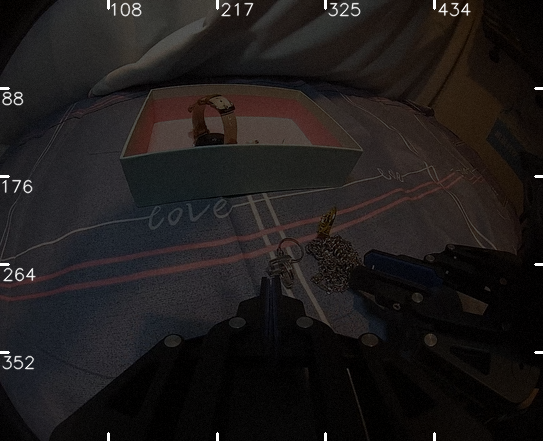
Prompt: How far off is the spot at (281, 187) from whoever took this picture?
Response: 17.6 cm.

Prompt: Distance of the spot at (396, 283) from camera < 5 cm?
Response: Nope.

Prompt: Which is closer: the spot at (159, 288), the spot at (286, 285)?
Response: The spot at (159, 288).

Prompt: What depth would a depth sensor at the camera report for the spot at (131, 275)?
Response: 10.5 cm.

